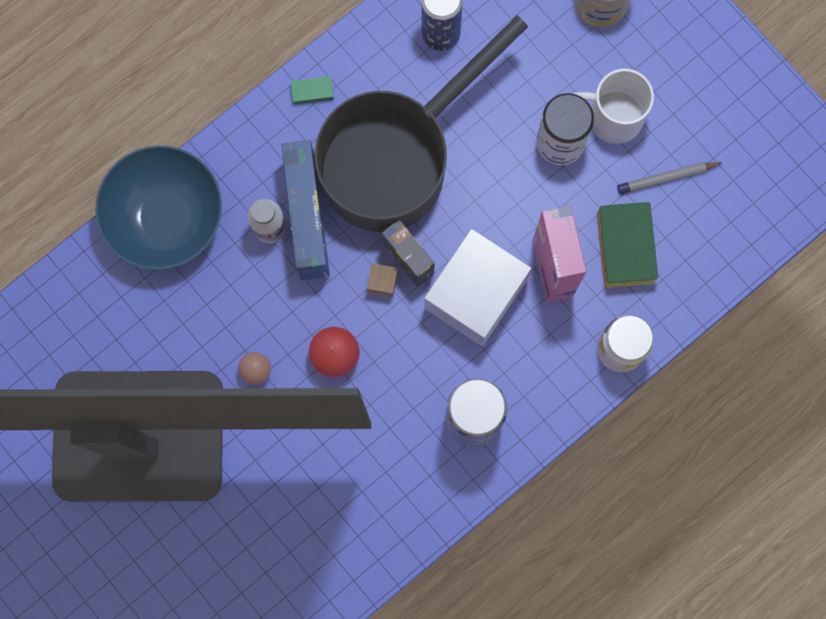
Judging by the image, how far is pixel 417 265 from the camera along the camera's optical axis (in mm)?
2046

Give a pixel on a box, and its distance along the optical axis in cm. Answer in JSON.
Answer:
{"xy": [477, 287], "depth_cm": 203.8}

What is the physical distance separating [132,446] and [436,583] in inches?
46.89

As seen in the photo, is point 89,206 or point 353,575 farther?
point 89,206

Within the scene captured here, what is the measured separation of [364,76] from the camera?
85.36 inches

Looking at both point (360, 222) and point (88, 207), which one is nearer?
point (360, 222)

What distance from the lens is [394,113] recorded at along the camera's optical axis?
214.5 centimetres

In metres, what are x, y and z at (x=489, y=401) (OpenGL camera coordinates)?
(0.092, -0.112, -1.944)

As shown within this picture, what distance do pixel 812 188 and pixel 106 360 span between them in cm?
96.5

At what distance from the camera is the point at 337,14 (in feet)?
10.339

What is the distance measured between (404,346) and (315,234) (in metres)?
0.194

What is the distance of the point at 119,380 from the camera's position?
6.874ft

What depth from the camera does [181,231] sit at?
213.2cm

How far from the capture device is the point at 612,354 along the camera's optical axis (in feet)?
6.598

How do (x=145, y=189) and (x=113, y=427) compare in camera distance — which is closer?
(x=113, y=427)

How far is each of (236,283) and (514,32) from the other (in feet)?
1.607

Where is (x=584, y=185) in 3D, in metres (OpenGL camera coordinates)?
(0.229, 0.166, -2.142)

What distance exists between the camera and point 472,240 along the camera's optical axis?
2048 millimetres
